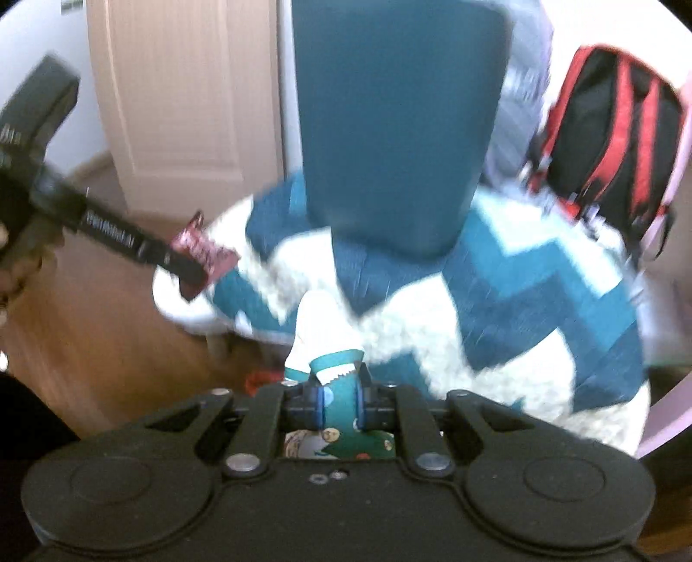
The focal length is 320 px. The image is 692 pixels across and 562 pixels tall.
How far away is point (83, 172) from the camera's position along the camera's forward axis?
5.219 ft

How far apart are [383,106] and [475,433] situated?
27.3 cm

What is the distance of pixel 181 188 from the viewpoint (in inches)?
39.01

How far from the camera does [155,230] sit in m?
1.059

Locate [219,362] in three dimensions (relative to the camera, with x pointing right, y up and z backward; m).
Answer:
(-0.293, -0.167, -0.707)

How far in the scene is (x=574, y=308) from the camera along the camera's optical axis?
0.311 metres

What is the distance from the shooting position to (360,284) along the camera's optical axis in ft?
1.128

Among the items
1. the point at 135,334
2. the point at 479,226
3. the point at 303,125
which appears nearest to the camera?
the point at 303,125

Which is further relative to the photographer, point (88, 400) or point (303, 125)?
point (88, 400)

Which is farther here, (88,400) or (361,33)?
(88,400)

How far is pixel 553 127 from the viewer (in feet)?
1.434

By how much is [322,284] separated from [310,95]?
0.694ft

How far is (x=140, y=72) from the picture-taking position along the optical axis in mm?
684

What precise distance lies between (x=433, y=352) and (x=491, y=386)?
0.078 metres

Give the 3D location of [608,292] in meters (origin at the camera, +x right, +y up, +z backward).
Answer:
(0.367, -0.001, -0.331)

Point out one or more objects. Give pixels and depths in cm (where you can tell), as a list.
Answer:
- teal-and-white packet (334, 371): 12.5 cm
- wrapper (202, 250): 21.9 cm
- red-and-black backpack (606, 147)

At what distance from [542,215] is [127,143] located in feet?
4.223

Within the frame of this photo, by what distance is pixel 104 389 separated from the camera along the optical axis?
0.620 meters
